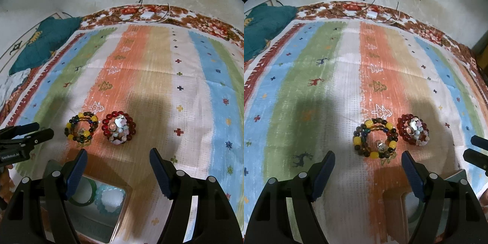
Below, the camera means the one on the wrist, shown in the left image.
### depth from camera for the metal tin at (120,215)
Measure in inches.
4.3 inches

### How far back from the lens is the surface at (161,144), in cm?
20.4 centimetres

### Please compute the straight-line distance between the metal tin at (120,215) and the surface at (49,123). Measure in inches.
11.1 inches

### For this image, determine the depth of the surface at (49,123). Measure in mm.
275 millimetres

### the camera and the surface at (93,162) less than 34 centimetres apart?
yes

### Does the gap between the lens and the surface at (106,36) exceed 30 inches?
no

